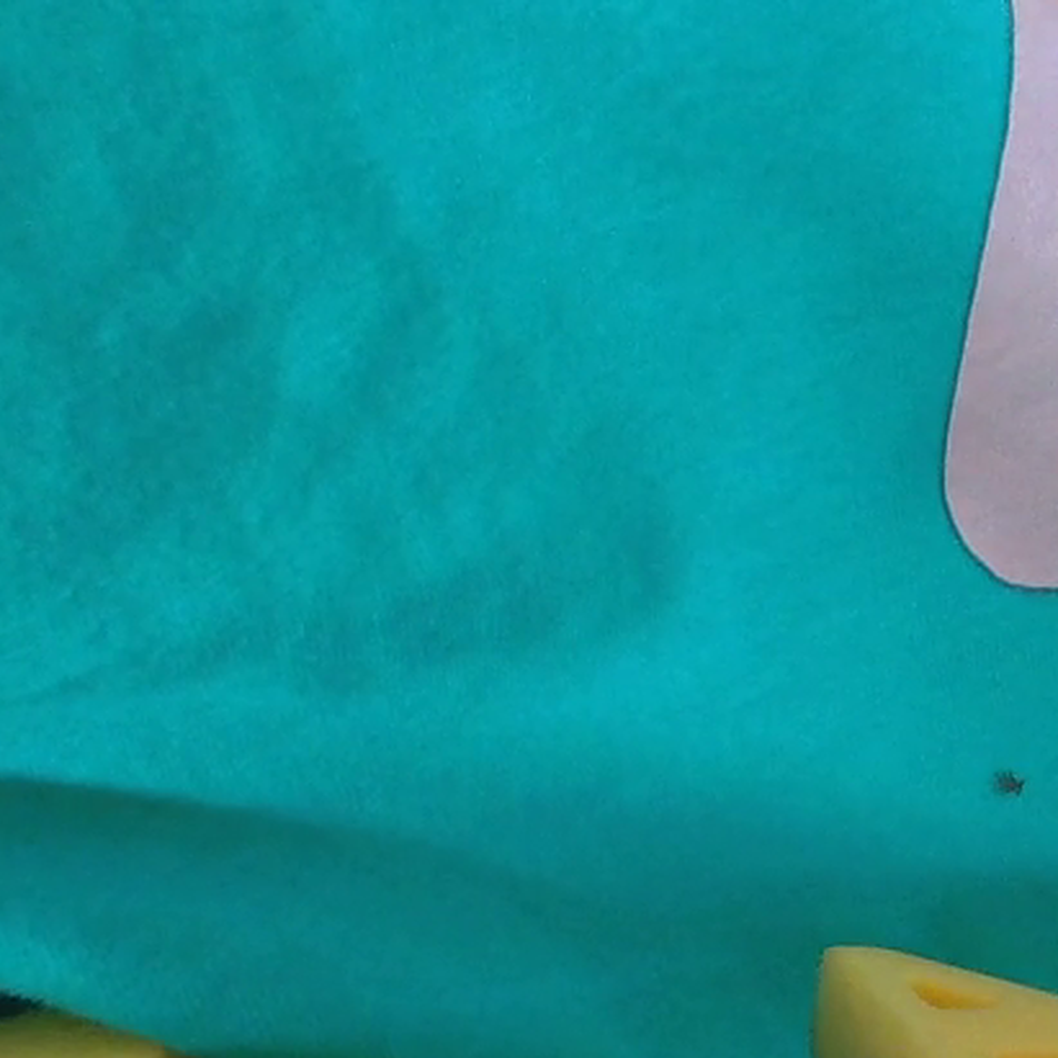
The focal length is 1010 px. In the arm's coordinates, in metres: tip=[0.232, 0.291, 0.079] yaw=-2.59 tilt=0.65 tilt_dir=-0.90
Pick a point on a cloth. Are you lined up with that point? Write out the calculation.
Cloth: at (415, 539)
Where the gripper would land if lowered straight down: (535, 1000)
Offset right in the image ≈ -0.008 m
Offset up in the image ≈ 0.040 m
Image right, in the arm's axes = (cos(yaw), sin(yaw)) = (cos(-2.59), sin(-2.59)) = (-0.852, -0.524)
Image up, in the arm's axes = (-sin(yaw), cos(yaw)) = (0.524, -0.852)
Move = offset right × image right + offset up × image up = -0.008 × (-0.852, -0.524) + 0.040 × (0.524, -0.852) = (0.028, -0.030) m
Target = tip + move = (0.232, 0.291) + (0.028, -0.030) = (0.260, 0.261) m
Distance to move = √(0.028² + (-0.030)²) = 0.041 m
Lined up (within 0.02 m)? 0.041 ≥ 0.02, so no
